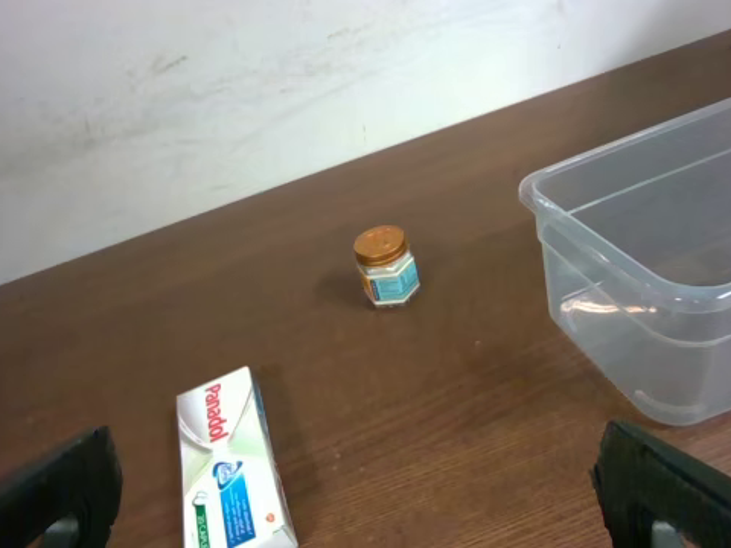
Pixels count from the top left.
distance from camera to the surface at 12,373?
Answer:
~17.3 inches
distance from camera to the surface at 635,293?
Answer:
~8.9 inches
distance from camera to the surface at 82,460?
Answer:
~3.3 inches
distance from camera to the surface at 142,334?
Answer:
~17.2 inches
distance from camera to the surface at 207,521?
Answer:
~9.6 inches
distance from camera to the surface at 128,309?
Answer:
~18.8 inches
